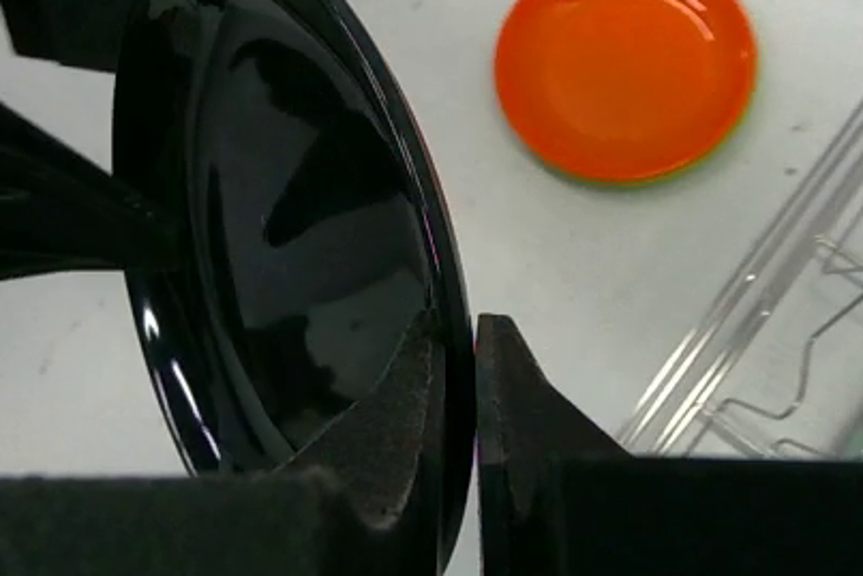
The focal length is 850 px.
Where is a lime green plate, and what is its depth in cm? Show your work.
Position in the image: (649, 170)
Opposite edges: (493, 66), (754, 66)
Apparent span = 754 - 493 = 261 px
Physical span ~ 15.0 cm
Distance from the camera = focal length * physical span / apparent span = 850 * 15.0 / 261 = 48.9 cm
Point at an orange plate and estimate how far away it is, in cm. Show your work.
Position in the image: (626, 63)
Opposite edges: (493, 65), (754, 65)
Apparent span = 754 - 493 = 261 px
Physical span ~ 15.0 cm
Distance from the camera = focal length * physical span / apparent span = 850 * 15.0 / 261 = 48.9 cm
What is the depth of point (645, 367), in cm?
45.6
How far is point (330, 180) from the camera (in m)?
0.175
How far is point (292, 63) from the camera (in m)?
0.174
